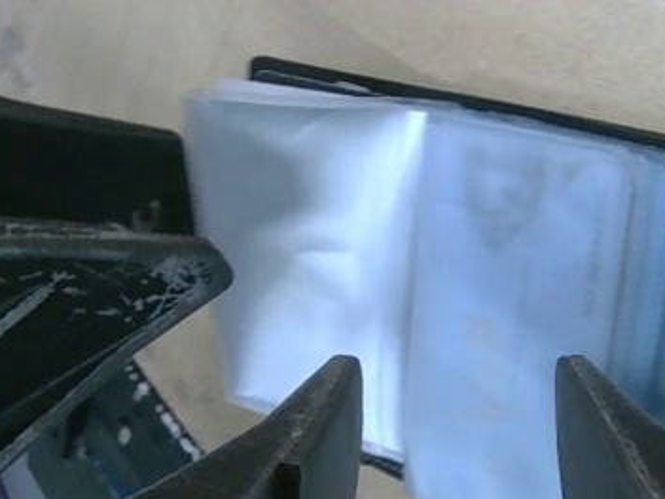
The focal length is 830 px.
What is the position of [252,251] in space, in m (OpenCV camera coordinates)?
(-0.020, 0.001, 0.219)

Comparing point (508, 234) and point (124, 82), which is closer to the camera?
point (508, 234)

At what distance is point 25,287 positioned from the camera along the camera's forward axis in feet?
0.567

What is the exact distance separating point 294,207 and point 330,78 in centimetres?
3.7

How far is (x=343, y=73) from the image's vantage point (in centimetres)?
21.8

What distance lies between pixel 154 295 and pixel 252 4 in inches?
4.08

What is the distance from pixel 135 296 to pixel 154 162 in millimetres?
58

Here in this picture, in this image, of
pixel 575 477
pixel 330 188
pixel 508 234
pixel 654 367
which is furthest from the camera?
pixel 330 188

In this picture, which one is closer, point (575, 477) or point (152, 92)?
point (575, 477)

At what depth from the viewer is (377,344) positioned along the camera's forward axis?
208 millimetres

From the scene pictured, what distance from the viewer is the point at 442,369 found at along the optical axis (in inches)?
7.38

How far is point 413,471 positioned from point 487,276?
0.057 m

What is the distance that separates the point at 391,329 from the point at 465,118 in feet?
0.188

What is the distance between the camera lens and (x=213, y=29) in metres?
0.266

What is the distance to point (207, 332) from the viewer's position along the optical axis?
0.980 feet

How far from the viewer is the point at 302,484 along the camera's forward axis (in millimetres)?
89

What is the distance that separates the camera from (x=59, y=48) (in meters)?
0.359

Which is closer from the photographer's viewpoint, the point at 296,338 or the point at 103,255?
the point at 103,255

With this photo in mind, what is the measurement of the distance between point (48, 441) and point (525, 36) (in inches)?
13.00

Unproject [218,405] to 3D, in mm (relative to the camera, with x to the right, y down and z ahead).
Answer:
(-39, 55, 301)

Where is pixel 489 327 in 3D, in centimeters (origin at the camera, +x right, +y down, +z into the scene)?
(3.4, 1.7, 17.4)

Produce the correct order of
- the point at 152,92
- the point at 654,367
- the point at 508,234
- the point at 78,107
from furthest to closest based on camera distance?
the point at 78,107 > the point at 152,92 > the point at 508,234 > the point at 654,367

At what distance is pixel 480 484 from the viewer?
0.600ft
